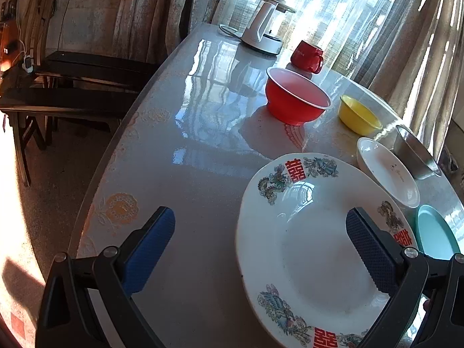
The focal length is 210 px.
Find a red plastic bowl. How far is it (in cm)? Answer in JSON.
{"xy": [295, 101], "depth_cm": 26.1}
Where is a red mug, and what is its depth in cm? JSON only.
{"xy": [307, 57], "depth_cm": 56.5}
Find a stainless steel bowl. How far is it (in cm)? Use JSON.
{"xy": [409, 149], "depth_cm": 35.6}
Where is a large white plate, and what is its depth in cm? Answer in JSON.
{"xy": [308, 284], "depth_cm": 12.8}
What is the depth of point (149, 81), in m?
0.252
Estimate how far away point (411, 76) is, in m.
0.910
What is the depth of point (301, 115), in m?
0.282
